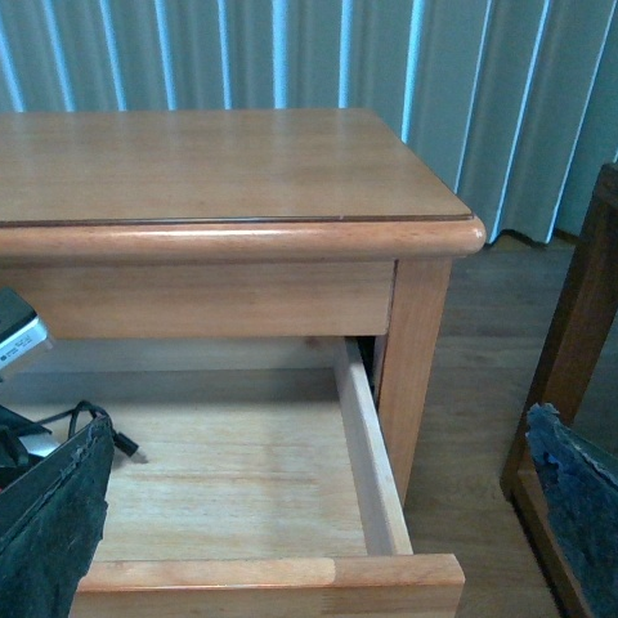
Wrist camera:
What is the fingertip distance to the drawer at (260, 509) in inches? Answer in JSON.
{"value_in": 11.4}

